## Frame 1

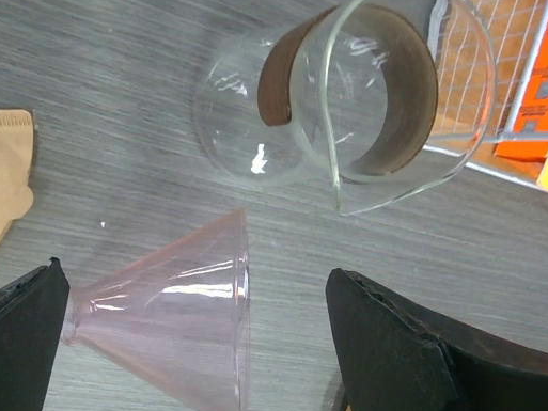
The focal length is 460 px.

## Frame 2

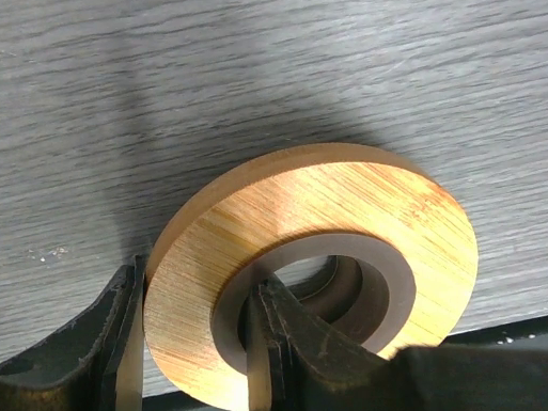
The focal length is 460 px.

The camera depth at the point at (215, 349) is 13.7 centimeters.
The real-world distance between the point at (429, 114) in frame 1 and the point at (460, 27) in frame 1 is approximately 15.3 centimeters.
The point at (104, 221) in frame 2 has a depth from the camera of 13.6 centimeters.
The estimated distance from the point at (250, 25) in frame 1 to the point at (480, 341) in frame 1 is 23.1 centimeters.
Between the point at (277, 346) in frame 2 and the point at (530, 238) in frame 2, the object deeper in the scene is the point at (530, 238) in frame 2.
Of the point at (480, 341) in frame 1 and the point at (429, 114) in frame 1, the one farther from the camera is the point at (429, 114) in frame 1.
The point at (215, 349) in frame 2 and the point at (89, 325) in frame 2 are 5.6 centimeters apart.
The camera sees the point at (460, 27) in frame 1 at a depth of 31.8 centimeters.
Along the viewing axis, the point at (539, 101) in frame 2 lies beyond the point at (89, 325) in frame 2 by 6.2 centimeters.
